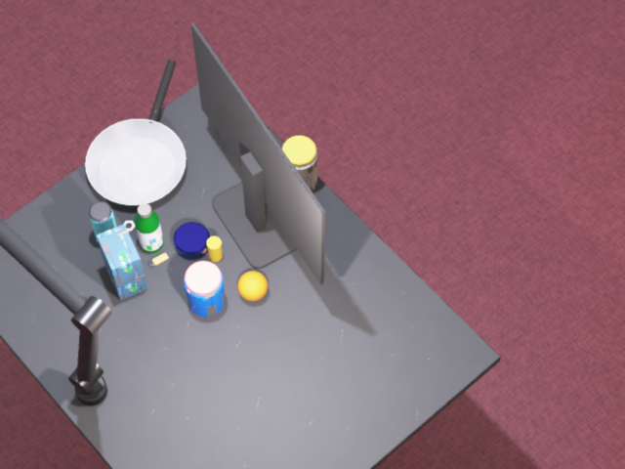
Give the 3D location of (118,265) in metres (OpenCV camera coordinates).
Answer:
(-0.428, 0.068, 3.051)

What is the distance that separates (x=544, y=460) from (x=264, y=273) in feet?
3.862

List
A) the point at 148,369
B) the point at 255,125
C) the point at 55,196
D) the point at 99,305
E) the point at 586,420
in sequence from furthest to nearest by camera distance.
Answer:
the point at 586,420 → the point at 55,196 → the point at 148,369 → the point at 255,125 → the point at 99,305

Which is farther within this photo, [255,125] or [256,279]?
[256,279]

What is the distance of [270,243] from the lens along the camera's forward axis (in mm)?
3246

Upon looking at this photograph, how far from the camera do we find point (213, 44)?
458.6cm

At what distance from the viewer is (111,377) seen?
3.099 meters

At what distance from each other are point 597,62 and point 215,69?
1961 millimetres

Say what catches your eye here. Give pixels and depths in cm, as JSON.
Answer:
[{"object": "bottle", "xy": [148, 230], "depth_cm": 314.3}, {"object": "pan", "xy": [138, 156], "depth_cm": 336.2}]

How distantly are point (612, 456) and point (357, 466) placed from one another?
1198mm

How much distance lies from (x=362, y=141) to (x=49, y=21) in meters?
1.141

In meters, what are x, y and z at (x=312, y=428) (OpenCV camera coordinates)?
(-0.001, 0.427, 3.044)

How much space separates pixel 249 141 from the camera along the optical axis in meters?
3.014

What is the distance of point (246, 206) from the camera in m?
3.224

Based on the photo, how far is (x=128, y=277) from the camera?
10.209ft

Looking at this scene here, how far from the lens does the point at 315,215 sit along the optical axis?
2818 mm

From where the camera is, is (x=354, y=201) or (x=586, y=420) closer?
(x=586, y=420)

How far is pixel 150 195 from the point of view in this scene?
10.866 feet
